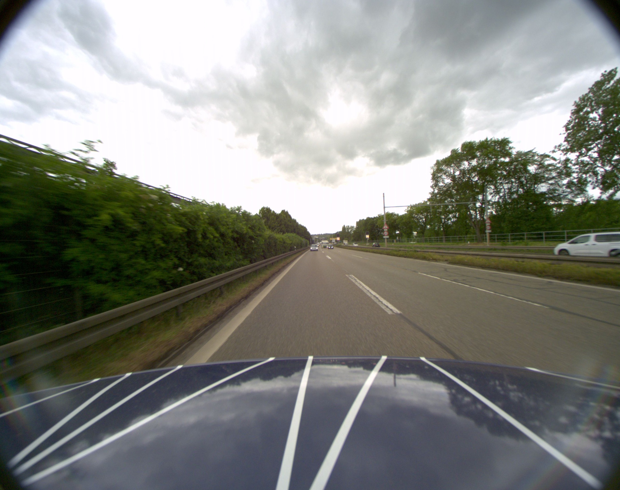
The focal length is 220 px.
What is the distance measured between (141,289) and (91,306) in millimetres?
864

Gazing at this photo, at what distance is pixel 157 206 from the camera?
477cm

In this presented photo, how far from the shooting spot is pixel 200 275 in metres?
6.09

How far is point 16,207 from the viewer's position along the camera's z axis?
2.39 m

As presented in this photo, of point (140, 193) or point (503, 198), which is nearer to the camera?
point (140, 193)

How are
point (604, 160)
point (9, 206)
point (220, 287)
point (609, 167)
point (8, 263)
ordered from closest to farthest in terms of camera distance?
point (9, 206) < point (8, 263) < point (220, 287) < point (604, 160) < point (609, 167)

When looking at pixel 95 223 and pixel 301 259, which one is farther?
pixel 301 259

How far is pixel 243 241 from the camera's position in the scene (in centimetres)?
993

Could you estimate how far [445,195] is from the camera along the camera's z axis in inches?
1508

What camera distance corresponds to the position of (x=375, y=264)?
15403 millimetres

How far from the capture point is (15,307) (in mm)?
2924

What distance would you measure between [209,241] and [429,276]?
8848 millimetres

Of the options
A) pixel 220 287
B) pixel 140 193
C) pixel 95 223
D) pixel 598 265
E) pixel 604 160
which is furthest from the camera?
pixel 604 160

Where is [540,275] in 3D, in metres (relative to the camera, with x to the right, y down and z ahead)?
(9.06, 1.09, 8.59)

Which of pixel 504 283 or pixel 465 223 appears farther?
pixel 465 223

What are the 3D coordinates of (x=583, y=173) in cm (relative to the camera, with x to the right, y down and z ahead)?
(2735, -737, 2185)

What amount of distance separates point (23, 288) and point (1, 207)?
1.00 meters

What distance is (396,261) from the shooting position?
16.8m

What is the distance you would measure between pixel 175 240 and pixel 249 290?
3447 mm

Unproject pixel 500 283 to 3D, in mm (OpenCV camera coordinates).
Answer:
(6721, 1273, 7754)

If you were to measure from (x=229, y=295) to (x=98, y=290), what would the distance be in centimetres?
333

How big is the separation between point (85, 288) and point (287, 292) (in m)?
5.24

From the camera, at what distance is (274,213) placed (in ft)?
155
